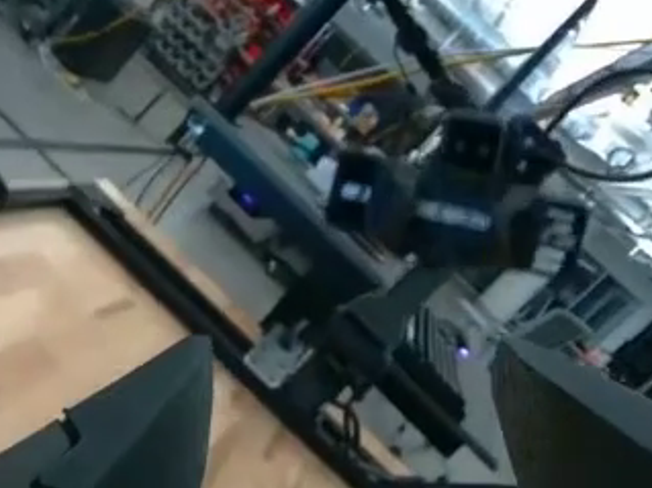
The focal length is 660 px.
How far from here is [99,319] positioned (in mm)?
553

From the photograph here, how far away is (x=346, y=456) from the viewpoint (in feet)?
2.134

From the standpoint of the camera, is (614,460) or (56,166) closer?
(614,460)

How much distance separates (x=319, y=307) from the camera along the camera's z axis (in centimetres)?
84.8

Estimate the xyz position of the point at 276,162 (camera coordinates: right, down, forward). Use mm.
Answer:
(-70, -115, 933)

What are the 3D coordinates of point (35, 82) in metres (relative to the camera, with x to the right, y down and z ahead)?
(-0.970, -0.539, 2.164)

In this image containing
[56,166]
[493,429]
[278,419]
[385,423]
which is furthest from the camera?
[56,166]

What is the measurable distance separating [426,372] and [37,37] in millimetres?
2125

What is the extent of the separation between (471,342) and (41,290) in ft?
2.890

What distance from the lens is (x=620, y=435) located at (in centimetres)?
7.3

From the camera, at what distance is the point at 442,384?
0.861m

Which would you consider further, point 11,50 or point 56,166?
point 11,50

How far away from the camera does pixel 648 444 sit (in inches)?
2.74

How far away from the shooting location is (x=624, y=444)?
0.072 meters

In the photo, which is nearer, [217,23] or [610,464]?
[610,464]

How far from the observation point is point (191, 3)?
2.896 m

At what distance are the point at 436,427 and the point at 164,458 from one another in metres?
0.819

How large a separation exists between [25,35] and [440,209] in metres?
2.358

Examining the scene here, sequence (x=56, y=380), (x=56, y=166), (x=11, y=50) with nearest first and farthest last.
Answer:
(x=56, y=380) → (x=56, y=166) → (x=11, y=50)

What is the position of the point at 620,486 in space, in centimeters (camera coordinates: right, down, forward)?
(3.2, 2.7, 7.3)

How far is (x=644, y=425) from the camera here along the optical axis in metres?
0.074

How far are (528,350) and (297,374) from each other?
1.885 ft

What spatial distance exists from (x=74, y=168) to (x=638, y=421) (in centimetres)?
204.8
